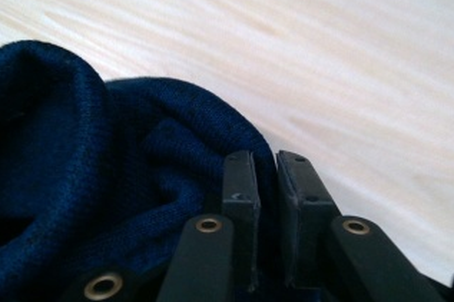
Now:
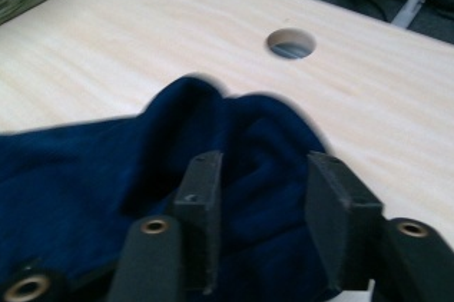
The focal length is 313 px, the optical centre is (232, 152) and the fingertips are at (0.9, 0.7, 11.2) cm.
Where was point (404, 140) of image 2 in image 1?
[338, 94]
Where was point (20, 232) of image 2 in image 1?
out of view
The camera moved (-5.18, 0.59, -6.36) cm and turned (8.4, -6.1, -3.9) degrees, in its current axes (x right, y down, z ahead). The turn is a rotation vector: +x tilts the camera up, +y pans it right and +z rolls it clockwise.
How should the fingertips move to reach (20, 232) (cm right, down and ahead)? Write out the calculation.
Match in image 1: out of view, so can't triangulate
Depth by eye ~ 19.3 cm
Right of the camera ~ -13.3 cm
Down from the camera ~ 5.0 cm
From the fingertips = (right, down, depth) - fingertips = (-13.3, 5.0, 19.3) - (0.9, 0.7, 11.2) = (-14.2, 4.3, 8.1) cm
Between the fingers? no
